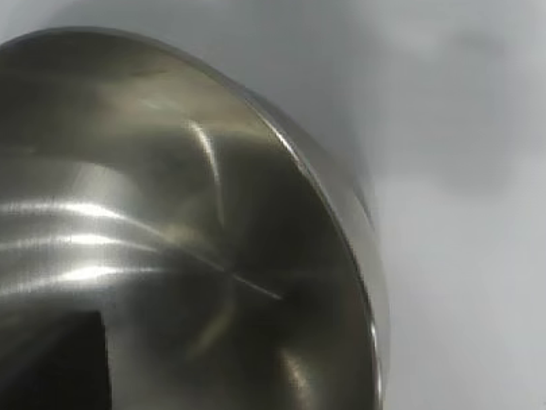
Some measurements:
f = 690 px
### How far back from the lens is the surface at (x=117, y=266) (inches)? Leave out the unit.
13.0

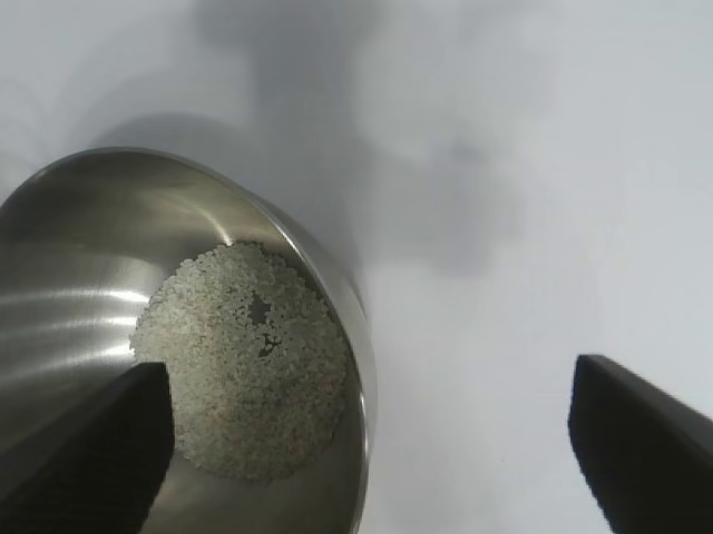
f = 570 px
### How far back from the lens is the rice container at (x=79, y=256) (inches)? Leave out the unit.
11.4

